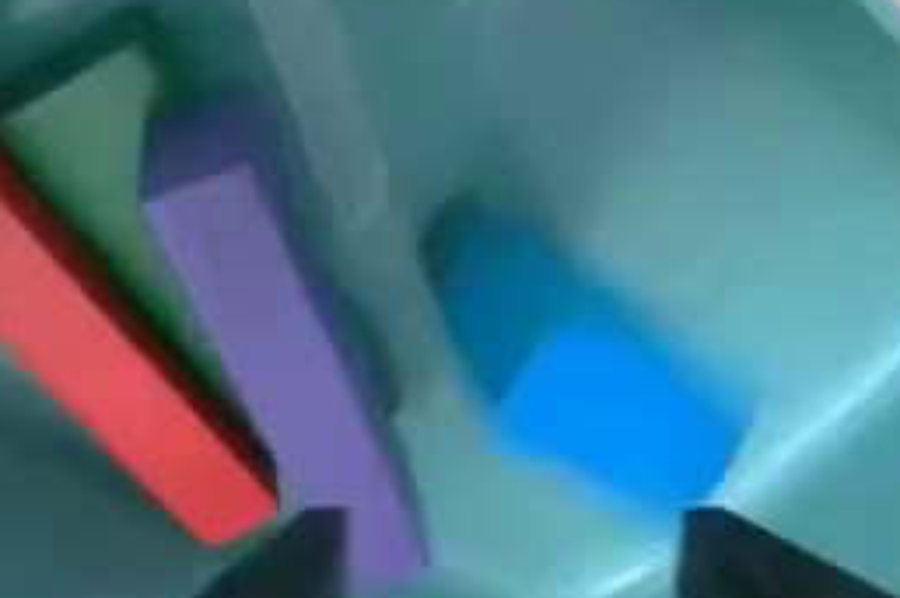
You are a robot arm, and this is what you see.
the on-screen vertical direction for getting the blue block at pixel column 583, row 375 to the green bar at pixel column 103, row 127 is up
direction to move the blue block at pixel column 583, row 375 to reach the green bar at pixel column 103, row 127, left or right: left
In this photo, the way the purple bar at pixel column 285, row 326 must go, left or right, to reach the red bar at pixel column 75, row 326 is left.
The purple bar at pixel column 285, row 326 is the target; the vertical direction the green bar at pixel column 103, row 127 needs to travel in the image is down.
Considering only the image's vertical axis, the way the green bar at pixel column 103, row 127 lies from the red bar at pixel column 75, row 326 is up.
